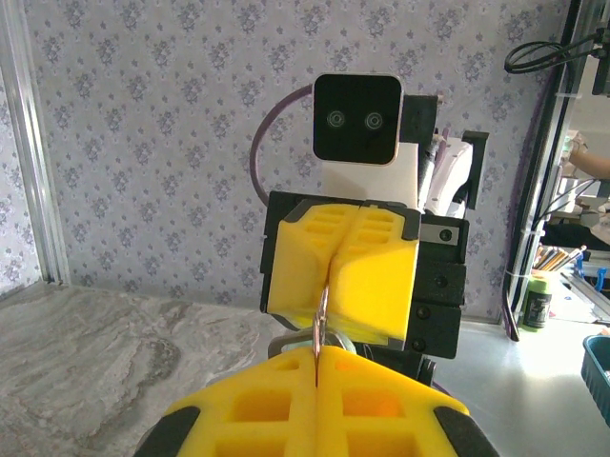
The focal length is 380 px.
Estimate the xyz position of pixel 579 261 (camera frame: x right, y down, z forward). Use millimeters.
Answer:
(755, 90, 1033)

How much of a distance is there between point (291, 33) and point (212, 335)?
1.859ft

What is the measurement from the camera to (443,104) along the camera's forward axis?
674 millimetres

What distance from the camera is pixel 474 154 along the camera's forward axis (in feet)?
1.52

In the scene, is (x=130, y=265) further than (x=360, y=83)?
Yes

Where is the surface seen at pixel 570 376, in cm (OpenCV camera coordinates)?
(43.8, 24.8, 62.1)

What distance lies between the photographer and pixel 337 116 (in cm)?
18.1

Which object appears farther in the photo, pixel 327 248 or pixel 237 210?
pixel 237 210

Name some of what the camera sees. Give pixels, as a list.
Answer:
- thin keyring (322,309)

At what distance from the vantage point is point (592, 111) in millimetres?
628

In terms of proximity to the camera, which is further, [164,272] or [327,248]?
[164,272]

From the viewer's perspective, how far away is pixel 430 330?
6.81 inches

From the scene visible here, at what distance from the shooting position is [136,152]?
78.9 centimetres

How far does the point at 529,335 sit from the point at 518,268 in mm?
140

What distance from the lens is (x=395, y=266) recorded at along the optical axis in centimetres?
11.6

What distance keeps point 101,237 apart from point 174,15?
0.51 metres

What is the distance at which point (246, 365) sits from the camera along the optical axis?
605mm

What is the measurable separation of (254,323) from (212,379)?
0.17m
